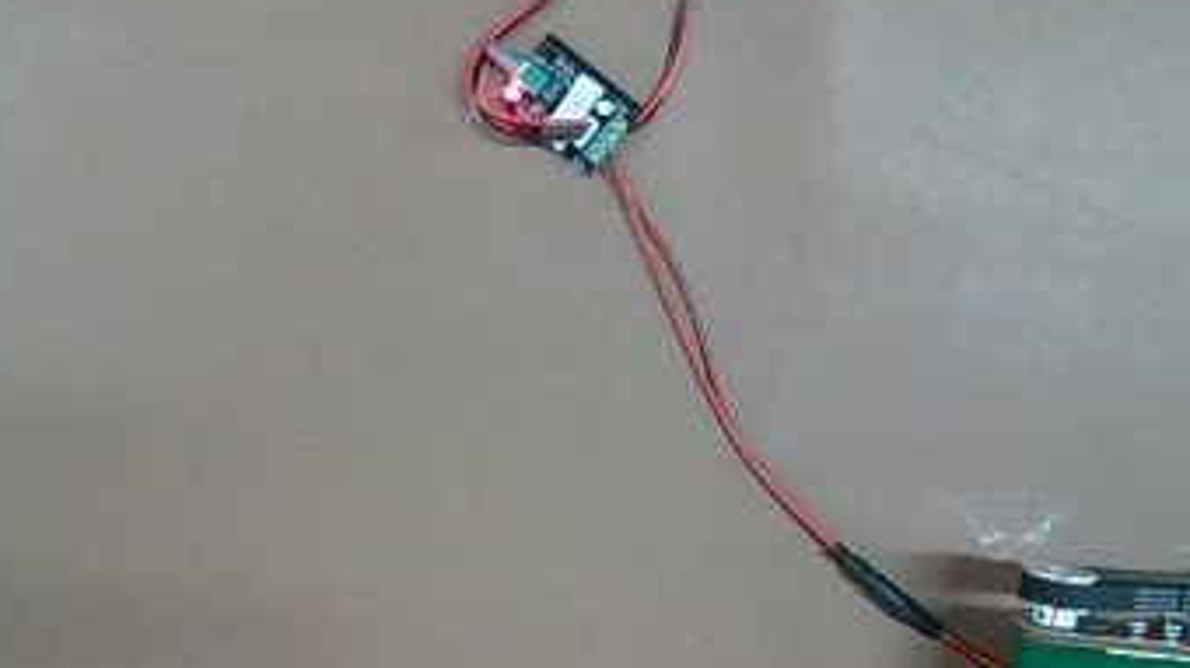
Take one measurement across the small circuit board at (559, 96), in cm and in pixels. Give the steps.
Actual size ≈ 5.0 cm
Opposite edges: (518, 62), (614, 143)
Size in the image = √((614 − 518)² + (143 − 62)²) = 126 px
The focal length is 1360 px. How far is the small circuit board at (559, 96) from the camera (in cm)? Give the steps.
Depth = focal length × actual size ÷ size in the image = 1360 × 5.0 ÷ 126 = 54.0 cm
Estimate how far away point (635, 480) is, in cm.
57.9
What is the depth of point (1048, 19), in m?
0.547
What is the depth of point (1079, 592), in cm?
51.6
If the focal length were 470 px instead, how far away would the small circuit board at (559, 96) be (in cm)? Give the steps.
Depth = focal length × actual size ÷ size in the image = 470 × 5.0 ÷ 126 = 18.7 cm
